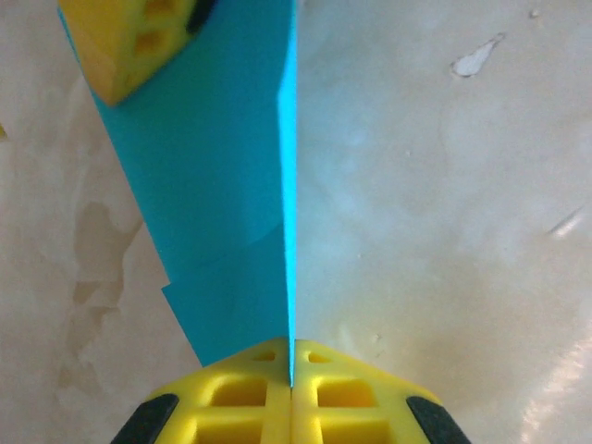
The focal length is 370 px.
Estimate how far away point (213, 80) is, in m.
0.100
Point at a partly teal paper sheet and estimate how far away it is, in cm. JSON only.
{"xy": [204, 138], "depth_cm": 10.4}
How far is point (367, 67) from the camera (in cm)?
9.3
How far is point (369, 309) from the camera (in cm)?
9.8
